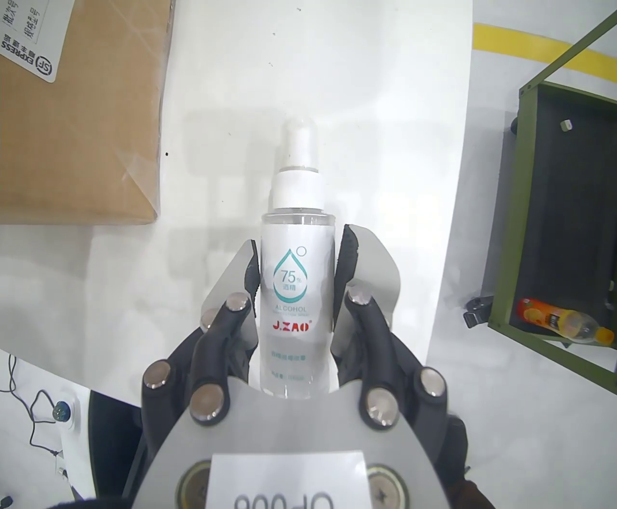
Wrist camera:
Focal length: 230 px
Is point [554, 150] less than 1 m away from where the picture was taken?
=> Yep.
How far into the scene is point [484, 413], counting from the camera? Reply in plain English.
=> Point [484, 413] sits about 0.707 m away.
Point [554, 150] from point [138, 440], distance? Reply in plain English.
=> It comes to 1.379 m.
State how much farther from the camera point [138, 440] is than point [74, 394]. Reply in plain English.
=> The gap is 0.098 m.
Straight-line distance, point [82, 421] to point [484, 413]? Reply in plain English.
=> They're about 1.139 m apart.
